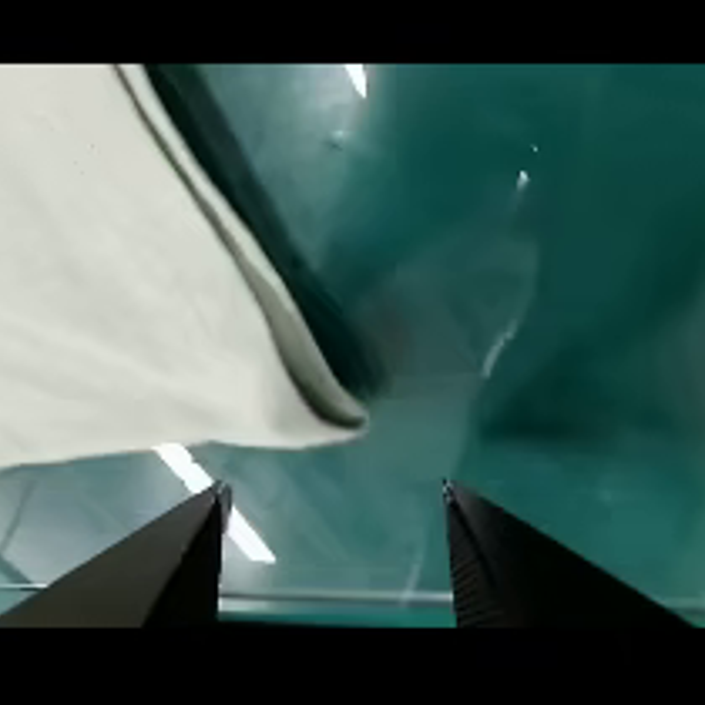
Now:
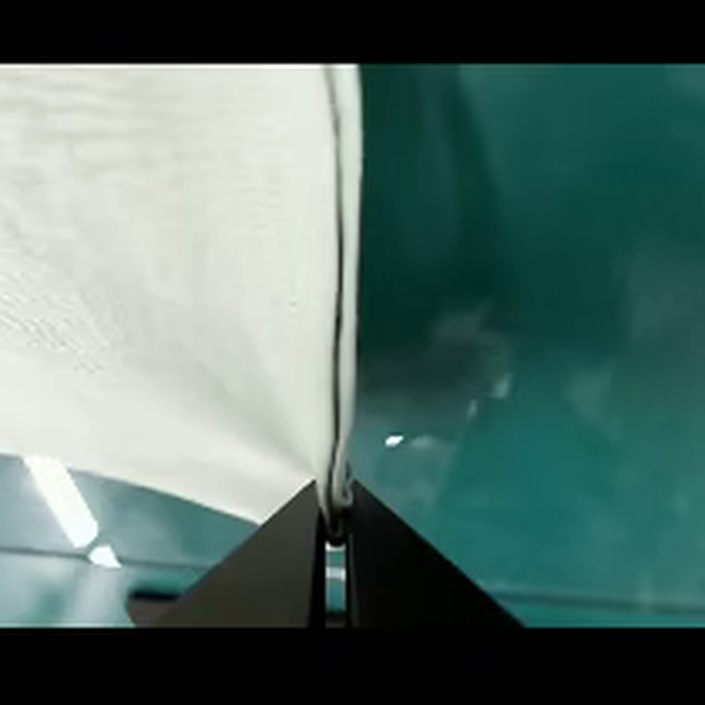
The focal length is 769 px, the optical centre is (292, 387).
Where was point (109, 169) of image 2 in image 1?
out of view
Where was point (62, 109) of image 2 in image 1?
out of view
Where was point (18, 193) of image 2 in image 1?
out of view
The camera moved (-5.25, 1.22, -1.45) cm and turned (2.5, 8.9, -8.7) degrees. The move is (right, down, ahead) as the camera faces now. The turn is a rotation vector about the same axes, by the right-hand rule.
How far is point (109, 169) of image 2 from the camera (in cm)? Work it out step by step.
Same point in image 1: out of view, so can't triangulate
Depth by eye ≈ 17.6 cm
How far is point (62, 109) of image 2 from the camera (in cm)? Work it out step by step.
Same point in image 1: out of view, so can't triangulate
Depth by eye ≈ 17.0 cm
